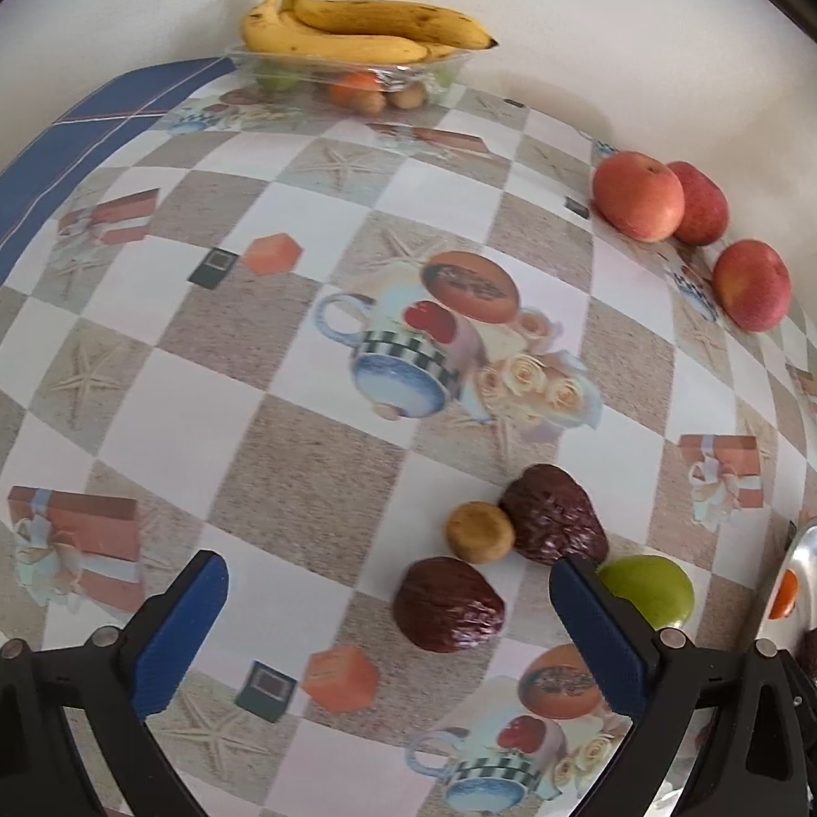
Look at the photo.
Suppose another picture is butted against this photo's left edge. Is the green fruit seen at x=655, y=584 nearer that shared border than the opposite edge?
no

If the hand sits mid-frame, which side of it, right or left, has less room to spare because of the green fruit seen at x=655, y=584?
right

